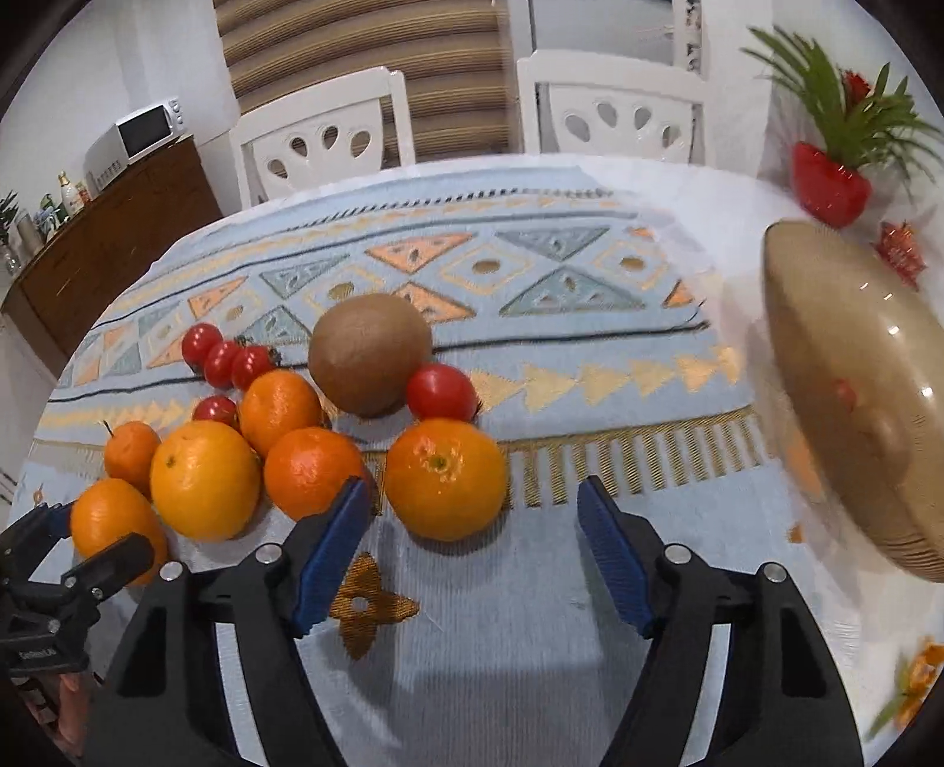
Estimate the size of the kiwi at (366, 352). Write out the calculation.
Real span ~ 5.5 cm
Edges: (334, 406), (400, 297)
Apparent span = sqrt((400 - 334)**2 + (406 - 297)**2) = 127 px
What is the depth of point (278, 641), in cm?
4.8
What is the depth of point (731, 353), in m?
0.166
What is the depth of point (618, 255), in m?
0.225
